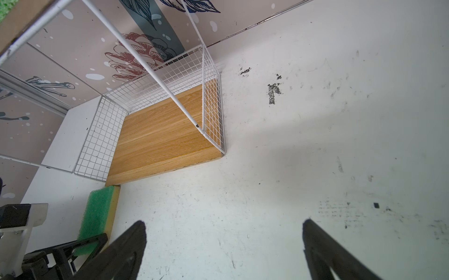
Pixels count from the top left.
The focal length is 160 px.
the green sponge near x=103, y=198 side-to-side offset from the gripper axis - 25.4 cm to the left.
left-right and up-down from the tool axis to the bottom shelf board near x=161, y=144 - 13.2 cm to the left / 7.9 cm down.
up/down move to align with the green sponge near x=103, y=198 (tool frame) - 17.3 cm down.
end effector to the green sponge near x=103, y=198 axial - 18.6 cm.
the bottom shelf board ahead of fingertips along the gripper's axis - 24.1 cm.
